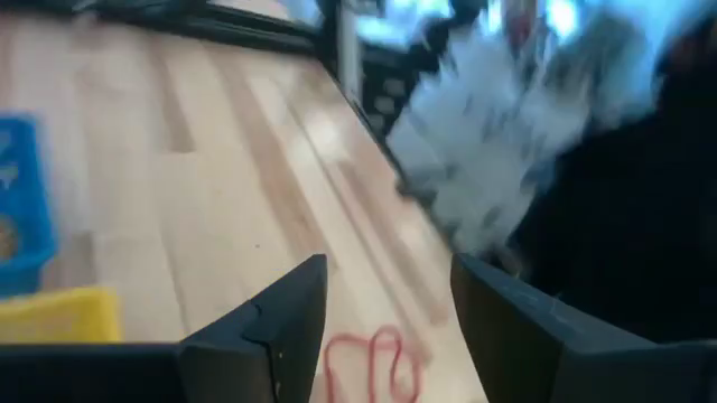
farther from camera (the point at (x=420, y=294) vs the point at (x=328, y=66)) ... The point at (x=328, y=66)
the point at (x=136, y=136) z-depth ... 326 mm
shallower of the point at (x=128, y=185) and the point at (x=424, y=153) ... The point at (x=128, y=185)
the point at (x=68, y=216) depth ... 253 mm
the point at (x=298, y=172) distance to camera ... 389 mm
